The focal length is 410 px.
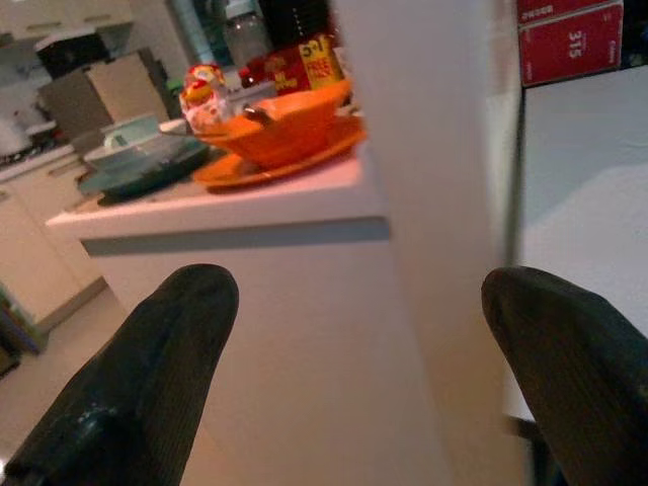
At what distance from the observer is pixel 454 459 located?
0.510 metres

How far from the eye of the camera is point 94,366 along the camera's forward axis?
61 millimetres

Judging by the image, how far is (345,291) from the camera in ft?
1.429

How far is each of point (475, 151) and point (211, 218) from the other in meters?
0.285

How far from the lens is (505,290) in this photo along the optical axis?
9.4 centimetres

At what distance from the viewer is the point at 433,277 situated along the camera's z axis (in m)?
0.368

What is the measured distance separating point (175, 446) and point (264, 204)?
1.149ft

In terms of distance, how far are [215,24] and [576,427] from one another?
1039 millimetres

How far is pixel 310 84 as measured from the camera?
709 millimetres

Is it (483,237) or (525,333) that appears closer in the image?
(525,333)

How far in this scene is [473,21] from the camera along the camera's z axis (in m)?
0.248

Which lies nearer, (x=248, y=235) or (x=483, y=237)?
(x=483, y=237)

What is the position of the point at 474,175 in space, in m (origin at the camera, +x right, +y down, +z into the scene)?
(0.106, -0.049, 0.297)

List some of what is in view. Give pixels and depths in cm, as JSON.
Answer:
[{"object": "orange plate", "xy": [264, 166], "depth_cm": 46.2}, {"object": "orange bowl", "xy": [290, 124], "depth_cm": 41.6}, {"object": "pale side counter", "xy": [232, 209], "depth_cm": 43.0}]

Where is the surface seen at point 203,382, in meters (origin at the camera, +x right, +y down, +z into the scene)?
(-0.025, 0.028, 0.082)

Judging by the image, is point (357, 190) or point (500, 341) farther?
point (357, 190)

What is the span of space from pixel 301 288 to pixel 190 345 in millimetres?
391

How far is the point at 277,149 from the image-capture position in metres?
0.435
